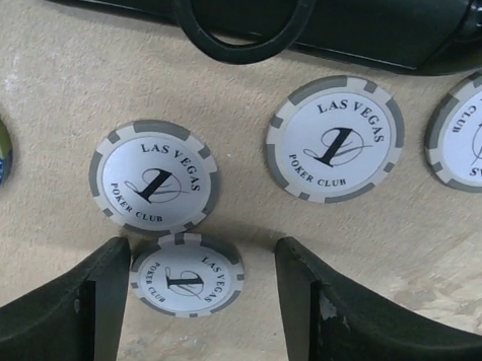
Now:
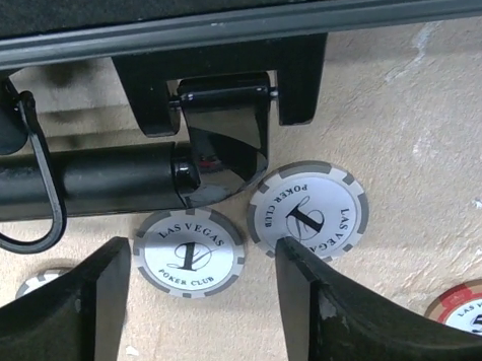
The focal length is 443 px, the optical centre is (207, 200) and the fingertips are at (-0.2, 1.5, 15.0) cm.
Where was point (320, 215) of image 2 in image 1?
out of view
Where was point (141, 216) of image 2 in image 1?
[311, 76]
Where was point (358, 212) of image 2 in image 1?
out of view
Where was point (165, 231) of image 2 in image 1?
[326, 105]
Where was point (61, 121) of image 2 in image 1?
out of view
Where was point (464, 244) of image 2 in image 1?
out of view
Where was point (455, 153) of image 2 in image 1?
out of view
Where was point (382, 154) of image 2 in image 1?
out of view
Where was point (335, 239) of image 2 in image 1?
out of view
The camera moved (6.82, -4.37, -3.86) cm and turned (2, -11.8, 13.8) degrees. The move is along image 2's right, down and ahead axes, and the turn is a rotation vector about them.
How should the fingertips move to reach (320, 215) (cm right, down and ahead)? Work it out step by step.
Match in image 1: out of view, so can't triangulate
Depth ≈ 14.7 cm
Right of the camera = (x - centre x) * depth / focal length = (320 - 207) * 14.7 / 443 = 3.7 cm
Down from the camera = (y - centre y) * depth / focal length = (215 - 200) * 14.7 / 443 = 0.5 cm
Offset = (right, down, depth) - fingertips = (3.7, 0.5, 14.7) - (-0.2, 1.5, 15.0) = (3.9, -1.0, -0.3) cm
Between the fingers? maybe
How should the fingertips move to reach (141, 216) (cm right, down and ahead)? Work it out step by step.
Match in image 1: (311, 76)
Lens distortion: small
Without the rotation = (311, 76) rotated by (-2, 11.8, -13.8) degrees = (377, 51)
Shift in x = 377 - 141 = 236 px
Pixels from centre = 377 - 207 = 170 px
Depth = (focal length * move right - pixels from centre * move ahead) / shift = (443 * 6.82 - 170 * (-3.86)) / 236 = (3021.26 - (-656.2)) / 236 = 3677.46 / 236 = 15.6 cm
Right of the camera = (x - centre x) * depth / focal length = (141 - 207) * 15.6 / 443 = -2.3 cm
Down from the camera = (y - centre y) * depth / focal length = (216 - 200) * 15.6 / 443 = 0.6 cm
Offset = (right, down, depth) - fingertips = (-2.3, 0.6, 15.6) - (-0.2, 1.5, 15.0) = (-2.1, -0.9, 0.6) cm
Between the fingers? maybe
